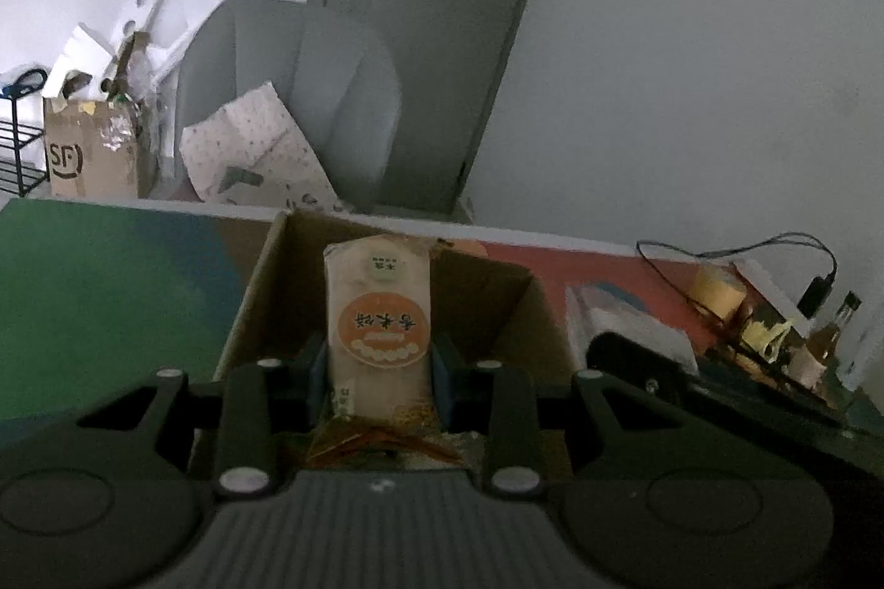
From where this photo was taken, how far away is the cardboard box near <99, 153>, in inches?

57.2 in

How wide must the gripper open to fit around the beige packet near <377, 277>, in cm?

3.3 cm

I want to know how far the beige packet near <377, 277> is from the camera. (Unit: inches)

6.4 in

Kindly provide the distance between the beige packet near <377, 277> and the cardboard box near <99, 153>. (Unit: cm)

167.2 cm

